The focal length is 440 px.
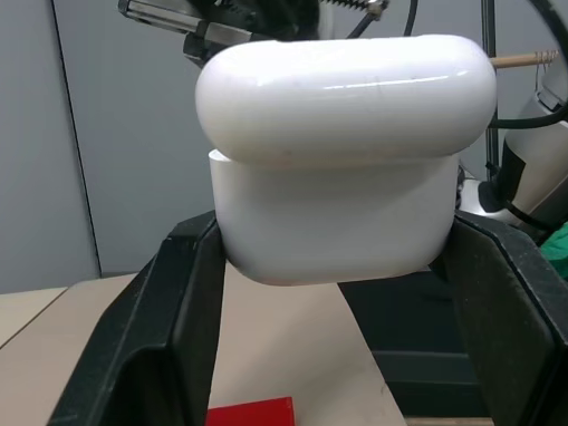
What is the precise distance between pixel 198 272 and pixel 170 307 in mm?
11

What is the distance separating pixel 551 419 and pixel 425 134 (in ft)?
0.152

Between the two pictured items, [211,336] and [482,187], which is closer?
[211,336]

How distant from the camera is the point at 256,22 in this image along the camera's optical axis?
6.13 inches

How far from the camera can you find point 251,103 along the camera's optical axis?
0.067m

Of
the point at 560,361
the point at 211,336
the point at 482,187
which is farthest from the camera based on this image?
the point at 482,187

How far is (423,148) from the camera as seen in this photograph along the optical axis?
7.3cm

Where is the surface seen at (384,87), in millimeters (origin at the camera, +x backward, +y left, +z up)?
(-67, -15, 19)

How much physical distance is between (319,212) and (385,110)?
0.025 meters

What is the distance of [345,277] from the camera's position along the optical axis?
9.0 cm

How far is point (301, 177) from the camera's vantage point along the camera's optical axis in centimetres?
8.2

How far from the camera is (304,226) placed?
3.39 inches

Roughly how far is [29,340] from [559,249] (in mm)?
827

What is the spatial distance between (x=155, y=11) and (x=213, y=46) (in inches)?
1.05

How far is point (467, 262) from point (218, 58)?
0.058 m

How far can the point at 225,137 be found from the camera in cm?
7.0

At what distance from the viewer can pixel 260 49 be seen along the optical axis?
6.9 cm

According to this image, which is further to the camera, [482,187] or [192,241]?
[482,187]

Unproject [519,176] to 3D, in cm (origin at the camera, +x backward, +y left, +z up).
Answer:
(-31.7, -17.3, 2.7)

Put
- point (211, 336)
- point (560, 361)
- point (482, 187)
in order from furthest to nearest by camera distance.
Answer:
point (482, 187) > point (211, 336) > point (560, 361)

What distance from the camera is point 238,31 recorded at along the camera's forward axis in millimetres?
160

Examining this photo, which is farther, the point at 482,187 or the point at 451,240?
the point at 482,187

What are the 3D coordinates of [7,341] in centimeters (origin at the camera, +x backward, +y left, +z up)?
(-51.0, 31.9, -14.9)
